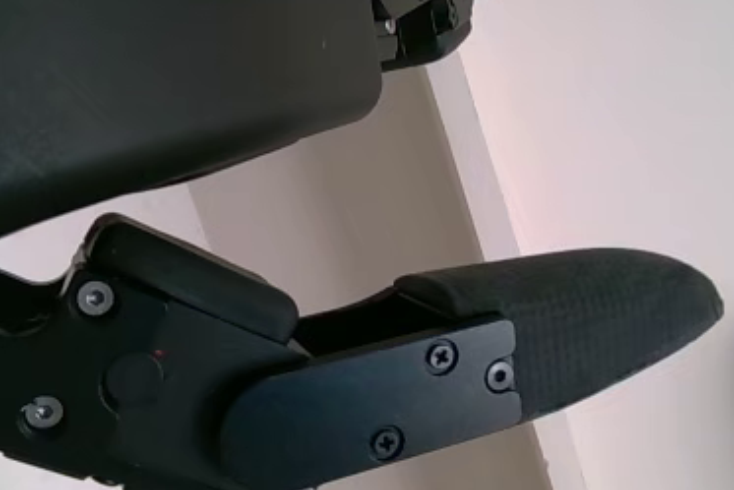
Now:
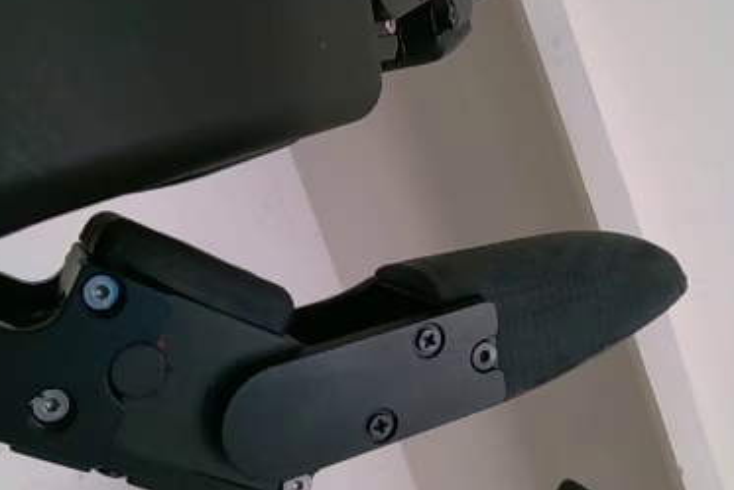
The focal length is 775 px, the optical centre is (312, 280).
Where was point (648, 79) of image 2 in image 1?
[521, 98]
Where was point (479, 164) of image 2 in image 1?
[359, 172]
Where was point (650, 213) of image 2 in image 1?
[519, 226]
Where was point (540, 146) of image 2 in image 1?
[418, 157]
